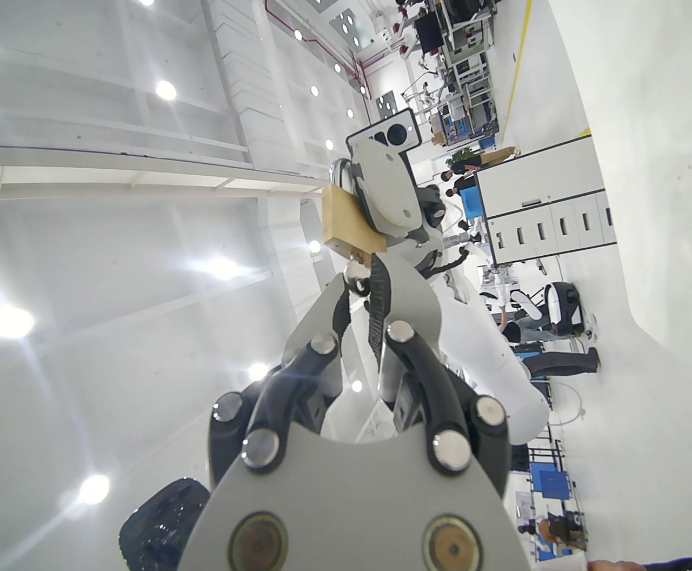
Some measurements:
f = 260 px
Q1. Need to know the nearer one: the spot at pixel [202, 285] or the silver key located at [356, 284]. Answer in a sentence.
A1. Of the two, the spot at pixel [202, 285] and the silver key located at [356, 284], the one nearest the camera is the silver key located at [356, 284].

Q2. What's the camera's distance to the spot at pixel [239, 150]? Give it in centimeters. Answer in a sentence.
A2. Measured from the camera, the spot at pixel [239, 150] is 288.2cm away.

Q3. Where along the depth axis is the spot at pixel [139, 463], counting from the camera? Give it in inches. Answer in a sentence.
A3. The camera sees the spot at pixel [139, 463] at a depth of 75.0in.

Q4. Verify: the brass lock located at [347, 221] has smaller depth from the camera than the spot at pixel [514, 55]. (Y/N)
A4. Y

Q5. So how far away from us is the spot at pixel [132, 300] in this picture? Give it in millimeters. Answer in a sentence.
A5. The spot at pixel [132, 300] lies at roughly 2022mm from the camera.

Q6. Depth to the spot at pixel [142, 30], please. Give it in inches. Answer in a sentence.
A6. The spot at pixel [142, 30] appears at a camera distance of 82.3in.

